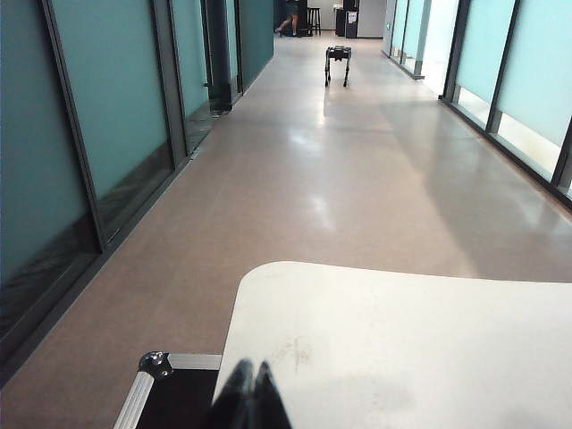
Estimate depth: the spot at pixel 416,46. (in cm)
530
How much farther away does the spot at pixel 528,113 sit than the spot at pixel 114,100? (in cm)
93
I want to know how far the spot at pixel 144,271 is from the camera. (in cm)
164
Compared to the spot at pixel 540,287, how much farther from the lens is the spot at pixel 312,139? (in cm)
281
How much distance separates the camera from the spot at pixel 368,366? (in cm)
30
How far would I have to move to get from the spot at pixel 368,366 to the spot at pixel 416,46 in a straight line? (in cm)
572
